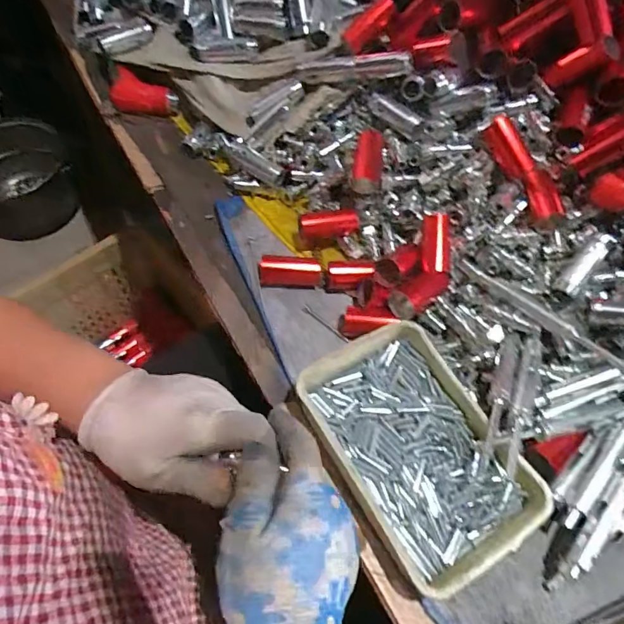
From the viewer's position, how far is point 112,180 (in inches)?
46.16

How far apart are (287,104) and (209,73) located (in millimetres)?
105

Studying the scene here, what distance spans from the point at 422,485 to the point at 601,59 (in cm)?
44.0

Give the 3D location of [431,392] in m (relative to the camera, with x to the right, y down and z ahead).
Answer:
(0.111, 0.074, 0.445)

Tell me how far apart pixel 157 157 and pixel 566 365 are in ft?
1.692

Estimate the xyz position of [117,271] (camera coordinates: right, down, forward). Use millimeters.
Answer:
(-381, -80, 938)

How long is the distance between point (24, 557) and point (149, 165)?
45.0 cm

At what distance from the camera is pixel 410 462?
41.0cm

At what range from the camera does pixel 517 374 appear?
1.454 ft

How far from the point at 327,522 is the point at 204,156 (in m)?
0.473

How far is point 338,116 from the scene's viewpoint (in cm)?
57.6

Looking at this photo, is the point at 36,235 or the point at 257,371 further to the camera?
the point at 36,235

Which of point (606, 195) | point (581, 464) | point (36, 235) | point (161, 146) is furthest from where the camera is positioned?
point (36, 235)

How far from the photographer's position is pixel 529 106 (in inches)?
19.83

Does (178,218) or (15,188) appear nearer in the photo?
(178,218)

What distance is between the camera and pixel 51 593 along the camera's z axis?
9.84 inches

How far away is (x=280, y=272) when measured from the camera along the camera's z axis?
50.2 centimetres

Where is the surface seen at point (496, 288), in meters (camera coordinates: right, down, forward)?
(0.186, -0.023, 0.483)

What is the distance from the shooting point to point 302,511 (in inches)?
10.23

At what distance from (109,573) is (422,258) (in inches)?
15.24

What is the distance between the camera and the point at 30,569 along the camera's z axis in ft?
0.780

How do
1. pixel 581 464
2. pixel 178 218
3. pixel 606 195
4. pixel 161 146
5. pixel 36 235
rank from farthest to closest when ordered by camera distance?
pixel 36 235 → pixel 161 146 → pixel 178 218 → pixel 606 195 → pixel 581 464

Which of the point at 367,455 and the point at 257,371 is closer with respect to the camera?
the point at 367,455
